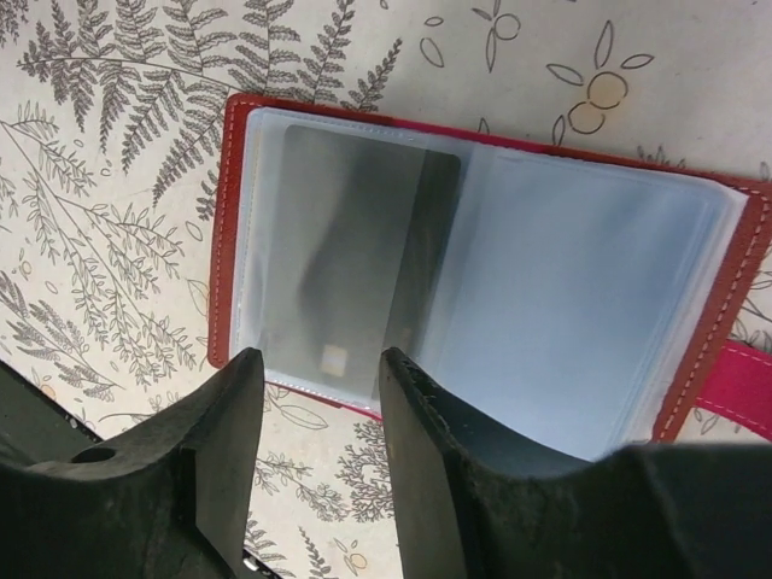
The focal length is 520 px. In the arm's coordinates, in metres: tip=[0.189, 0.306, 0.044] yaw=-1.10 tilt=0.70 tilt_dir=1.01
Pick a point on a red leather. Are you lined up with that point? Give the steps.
Red leather: at (767, 199)
Going straight down, the gripper lands at: (354, 328)
Offset right in the image ≈ 0.104 m
Offset up in the image ≈ 0.046 m
Image right, in the arm's axes = (cos(yaw), sin(yaw)) = (cos(-1.10), sin(-1.10)) = (0.454, -0.891)
Image up, in the arm's axes = (-sin(yaw), cos(yaw)) = (0.891, 0.454)
Move = offset right × image right + offset up × image up = 0.104 × (0.454, -0.891) + 0.046 × (0.891, 0.454) = (0.088, -0.072) m
Target = tip + move = (0.189, 0.306) + (0.088, -0.072) = (0.277, 0.234) m
Distance to move = √(0.088² + (-0.072)²) = 0.114 m
Lined up (within 0.02 m)? 0.114 ≥ 0.02, so no
